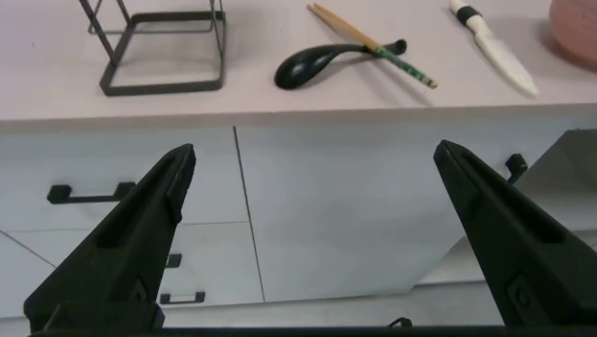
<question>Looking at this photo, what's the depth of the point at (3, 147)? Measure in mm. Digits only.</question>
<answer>322</answer>
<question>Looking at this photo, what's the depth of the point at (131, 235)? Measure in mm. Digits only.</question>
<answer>83</answer>
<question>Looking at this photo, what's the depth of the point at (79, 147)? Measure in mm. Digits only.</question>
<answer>327</answer>
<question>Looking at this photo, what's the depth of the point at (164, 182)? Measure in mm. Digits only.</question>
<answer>102</answer>
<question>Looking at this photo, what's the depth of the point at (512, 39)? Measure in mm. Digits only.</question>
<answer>378</answer>
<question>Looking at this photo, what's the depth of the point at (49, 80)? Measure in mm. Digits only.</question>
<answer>304</answer>
